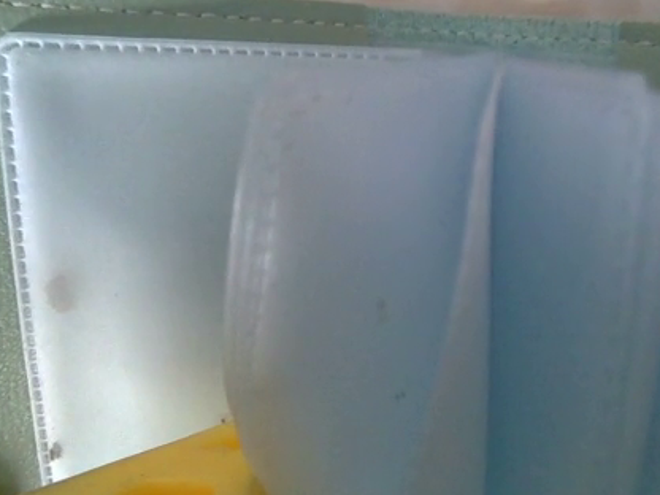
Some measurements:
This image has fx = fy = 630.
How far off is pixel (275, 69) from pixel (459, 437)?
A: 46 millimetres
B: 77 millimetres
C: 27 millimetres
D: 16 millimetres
A
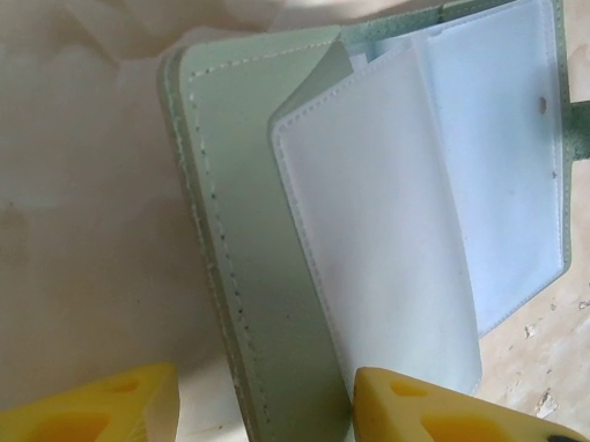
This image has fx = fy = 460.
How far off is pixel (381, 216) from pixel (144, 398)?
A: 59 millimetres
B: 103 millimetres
A
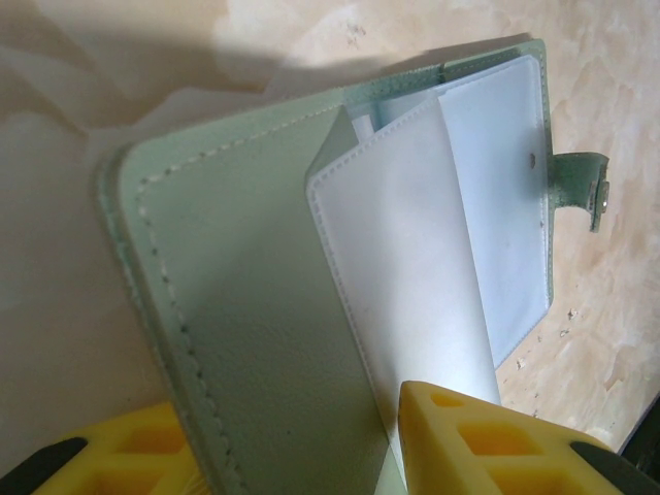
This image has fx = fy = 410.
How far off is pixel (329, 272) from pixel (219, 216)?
24 millimetres
